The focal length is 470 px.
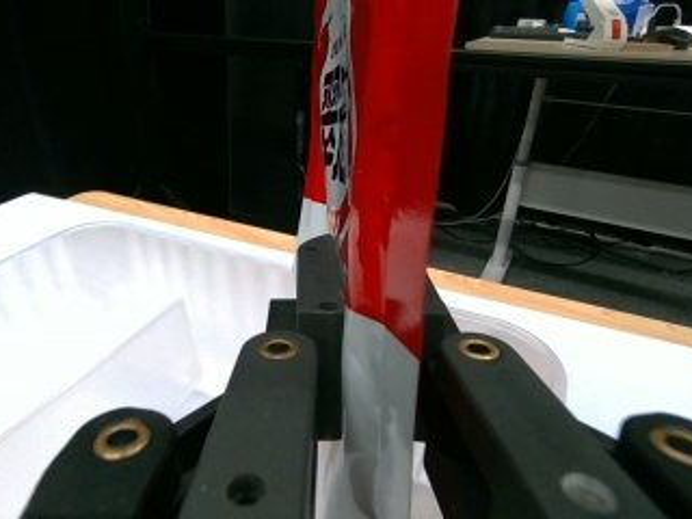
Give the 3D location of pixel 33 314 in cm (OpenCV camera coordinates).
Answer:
(-15.7, 2.8, 22.4)

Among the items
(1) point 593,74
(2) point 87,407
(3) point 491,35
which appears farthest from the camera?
(3) point 491,35

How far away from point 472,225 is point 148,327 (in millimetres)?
1964

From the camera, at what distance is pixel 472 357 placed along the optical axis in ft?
0.236

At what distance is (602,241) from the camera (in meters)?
2.004

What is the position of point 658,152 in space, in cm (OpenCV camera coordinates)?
(96.3, -33.1, 152.1)

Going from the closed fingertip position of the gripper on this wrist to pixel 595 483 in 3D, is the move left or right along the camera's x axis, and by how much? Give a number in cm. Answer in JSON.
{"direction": "right", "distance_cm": 2.6}

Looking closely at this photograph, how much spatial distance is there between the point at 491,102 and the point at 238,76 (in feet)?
3.038

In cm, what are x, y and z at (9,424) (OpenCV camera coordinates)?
(-16.9, 8.4, 22.3)

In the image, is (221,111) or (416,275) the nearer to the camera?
(416,275)

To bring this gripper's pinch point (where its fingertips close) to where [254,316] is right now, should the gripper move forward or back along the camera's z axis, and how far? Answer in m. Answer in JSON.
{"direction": "forward", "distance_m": 0.125}

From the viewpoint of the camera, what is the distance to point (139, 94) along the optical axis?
1.295 metres

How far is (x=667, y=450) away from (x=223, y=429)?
0.053 meters

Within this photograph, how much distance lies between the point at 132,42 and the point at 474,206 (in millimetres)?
1396

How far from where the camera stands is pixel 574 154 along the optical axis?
163.5cm

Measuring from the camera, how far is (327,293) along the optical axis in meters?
0.089

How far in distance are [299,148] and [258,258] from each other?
161.4 cm

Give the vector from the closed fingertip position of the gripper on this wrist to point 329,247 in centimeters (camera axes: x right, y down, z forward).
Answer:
(-0.4, -0.9, 0.2)

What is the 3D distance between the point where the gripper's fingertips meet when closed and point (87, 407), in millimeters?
146

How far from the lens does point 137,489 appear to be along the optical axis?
0.049m

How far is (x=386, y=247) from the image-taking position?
61 mm

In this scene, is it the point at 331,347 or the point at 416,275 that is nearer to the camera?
the point at 416,275

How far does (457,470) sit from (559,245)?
2.103 meters

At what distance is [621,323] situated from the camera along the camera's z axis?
36.0cm

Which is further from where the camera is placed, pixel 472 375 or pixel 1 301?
pixel 1 301

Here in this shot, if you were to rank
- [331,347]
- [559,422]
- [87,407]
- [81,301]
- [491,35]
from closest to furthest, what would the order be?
[559,422] → [331,347] → [87,407] → [81,301] → [491,35]

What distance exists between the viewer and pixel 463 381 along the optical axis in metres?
0.067
